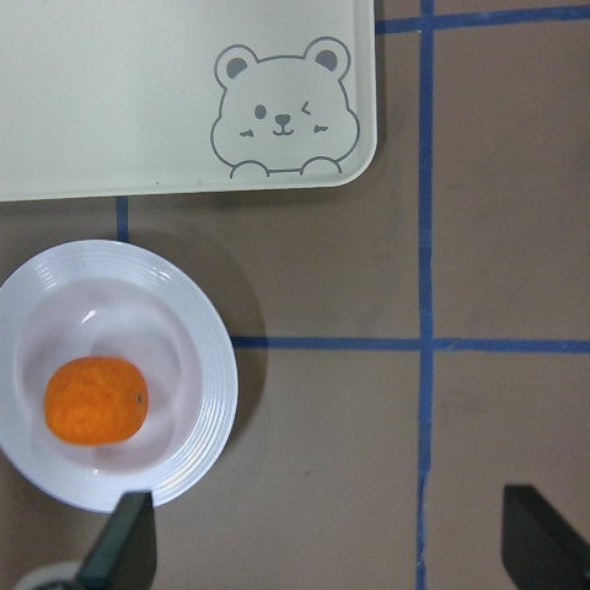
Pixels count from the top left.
[request] If the robot kept only the right half of the image, would the orange at (96, 393) still be visible? Return JSON.
[reply] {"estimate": "no"}
[request] To move the white round plate at (90, 298) farther from the frame's centre, would a right or left pan of the camera help? Return JSON.
[reply] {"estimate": "right"}
[request] Which side, right or left, should the arm veer to deliberately nudge the white round plate at (90, 298)? Return JSON.
[reply] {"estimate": "left"}
